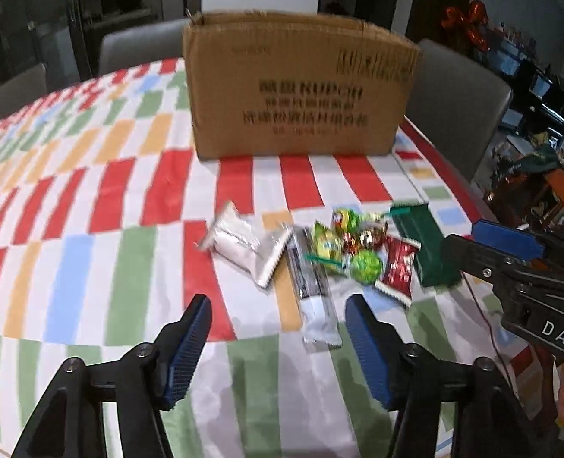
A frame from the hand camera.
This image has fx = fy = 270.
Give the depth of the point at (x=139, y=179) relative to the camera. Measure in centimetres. about 26.1 cm
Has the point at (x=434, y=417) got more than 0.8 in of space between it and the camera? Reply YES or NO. YES
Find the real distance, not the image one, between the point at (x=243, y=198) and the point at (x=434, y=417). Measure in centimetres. about 23.1 cm
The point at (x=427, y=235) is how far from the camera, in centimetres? about 22.8 cm
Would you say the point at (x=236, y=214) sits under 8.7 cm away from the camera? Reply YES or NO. NO
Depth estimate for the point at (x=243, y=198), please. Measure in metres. about 0.251 m
